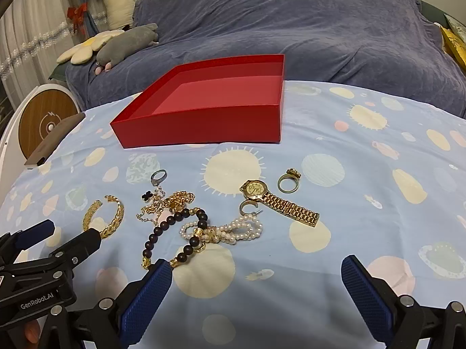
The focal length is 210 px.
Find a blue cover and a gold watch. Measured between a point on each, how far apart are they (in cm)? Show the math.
Blue cover: pixel (334, 35), depth ≈ 70.5 cm
Gold watch: pixel (255, 190), depth ≈ 19.5 cm
Difference across the image ≈ 84.5 cm
Depth difference = 70.5 - 19.5 = 51.0 cm
Total distance = sqrt(difference across the image^2 + depth difference^2) = sqrt(84.5^2 + 51.0^2) = 98.7 cm
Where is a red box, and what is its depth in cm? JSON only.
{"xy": [229, 99], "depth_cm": 32.4}
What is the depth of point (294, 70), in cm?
67.5
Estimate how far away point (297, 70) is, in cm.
67.2
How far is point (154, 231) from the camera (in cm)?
17.3
